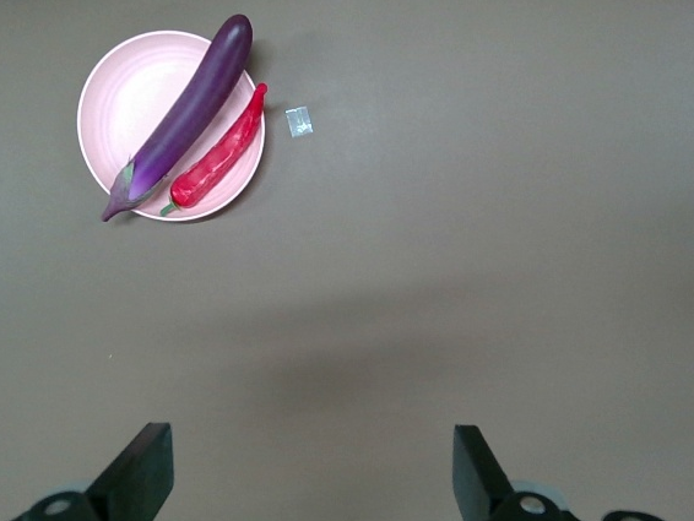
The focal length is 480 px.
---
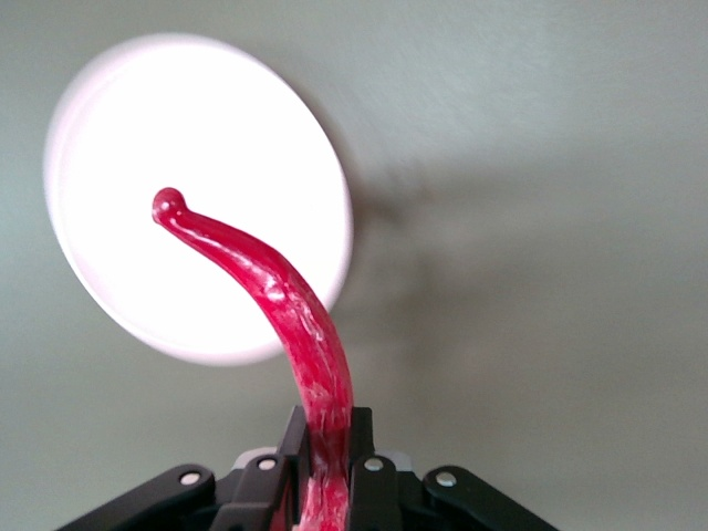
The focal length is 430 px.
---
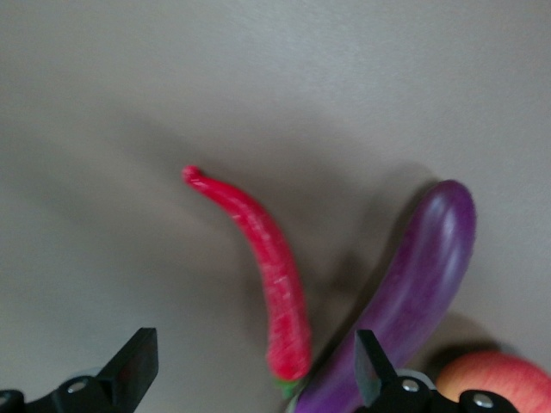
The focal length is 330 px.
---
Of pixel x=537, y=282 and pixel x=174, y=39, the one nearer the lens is pixel x=174, y=39.
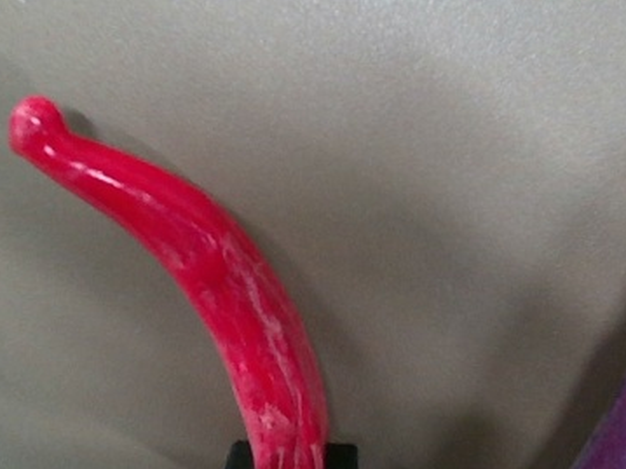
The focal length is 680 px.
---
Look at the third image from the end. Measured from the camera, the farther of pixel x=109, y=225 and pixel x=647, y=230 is pixel x=109, y=225.
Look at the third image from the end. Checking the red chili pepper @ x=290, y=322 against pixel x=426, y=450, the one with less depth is the red chili pepper @ x=290, y=322.
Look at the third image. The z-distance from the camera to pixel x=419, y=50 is 18.1 centimetres.
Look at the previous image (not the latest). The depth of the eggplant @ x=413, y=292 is 19.2 centimetres.
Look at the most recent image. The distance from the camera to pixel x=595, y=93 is 13.8 centimetres.
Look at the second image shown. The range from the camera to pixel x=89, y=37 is 26.9 centimetres.
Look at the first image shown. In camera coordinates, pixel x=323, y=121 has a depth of 52.6 centimetres.
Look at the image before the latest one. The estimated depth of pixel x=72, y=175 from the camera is 21.9 centimetres.
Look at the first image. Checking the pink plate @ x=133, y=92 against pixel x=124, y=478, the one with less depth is pixel x=124, y=478.
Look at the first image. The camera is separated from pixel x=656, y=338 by 56.3 centimetres.
